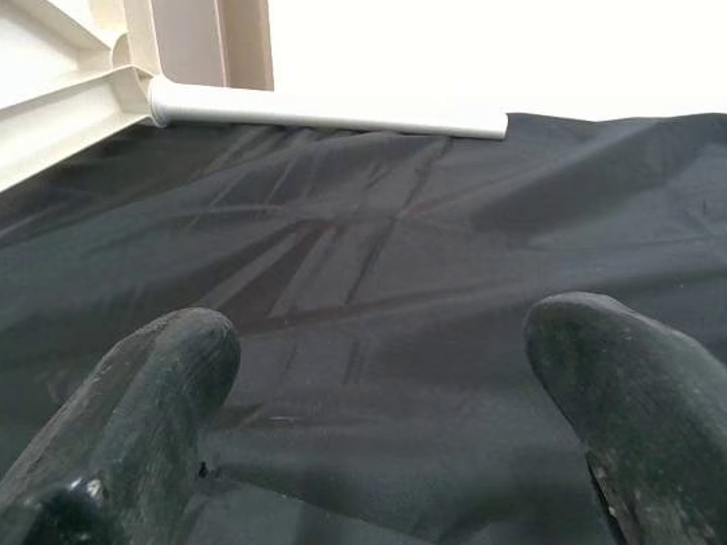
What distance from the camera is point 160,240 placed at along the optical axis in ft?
1.138

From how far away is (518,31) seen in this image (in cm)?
58.9

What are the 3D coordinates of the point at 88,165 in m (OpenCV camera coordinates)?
(-0.249, -0.096, 0.477)

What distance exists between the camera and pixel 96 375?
0.069 meters

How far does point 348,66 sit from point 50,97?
33.7 cm

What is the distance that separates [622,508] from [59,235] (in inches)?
14.32

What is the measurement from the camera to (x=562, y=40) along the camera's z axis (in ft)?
1.916

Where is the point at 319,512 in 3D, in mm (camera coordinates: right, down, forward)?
(-15, 80, 179)

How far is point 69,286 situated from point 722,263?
1.204ft

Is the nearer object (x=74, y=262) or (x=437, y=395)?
(x=437, y=395)

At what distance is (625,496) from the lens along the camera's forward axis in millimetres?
77

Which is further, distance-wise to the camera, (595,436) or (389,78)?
(389,78)

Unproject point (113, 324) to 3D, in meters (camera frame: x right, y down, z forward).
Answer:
(-0.130, 0.027, 0.276)

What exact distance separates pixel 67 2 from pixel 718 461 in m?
0.524

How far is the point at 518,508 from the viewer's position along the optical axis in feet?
0.595

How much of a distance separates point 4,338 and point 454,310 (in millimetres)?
227

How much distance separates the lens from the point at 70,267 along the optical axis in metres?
0.318

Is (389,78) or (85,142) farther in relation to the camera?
(389,78)

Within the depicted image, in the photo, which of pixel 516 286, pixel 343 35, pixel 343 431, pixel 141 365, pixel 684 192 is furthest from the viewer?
pixel 343 35

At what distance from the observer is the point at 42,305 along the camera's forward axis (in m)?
0.286

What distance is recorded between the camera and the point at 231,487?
0.612 ft

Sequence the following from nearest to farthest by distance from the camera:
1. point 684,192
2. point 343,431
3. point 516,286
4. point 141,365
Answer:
point 141,365 → point 343,431 → point 516,286 → point 684,192

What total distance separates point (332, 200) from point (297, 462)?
245mm
